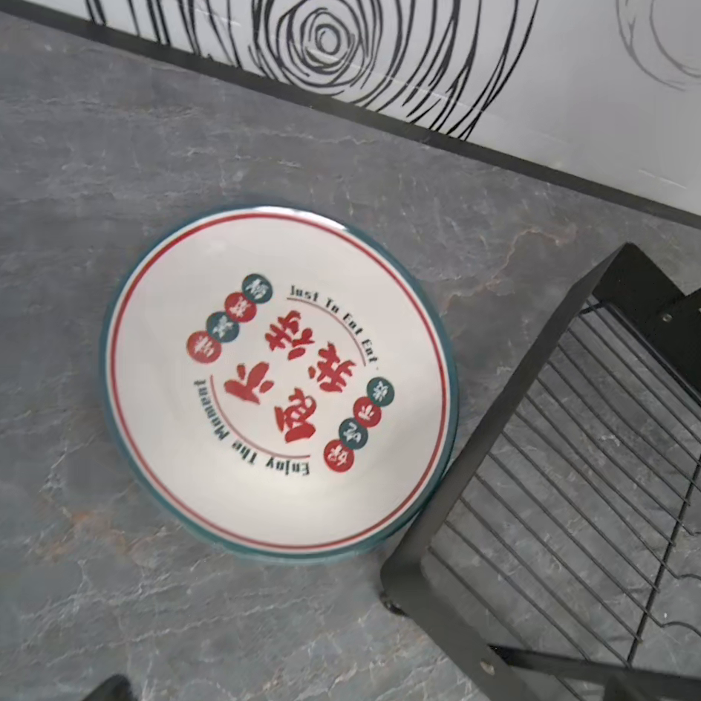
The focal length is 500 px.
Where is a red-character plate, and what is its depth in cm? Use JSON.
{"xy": [281, 373], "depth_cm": 29.4}
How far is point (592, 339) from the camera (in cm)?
38.9
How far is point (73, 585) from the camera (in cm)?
22.9
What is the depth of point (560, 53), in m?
0.399
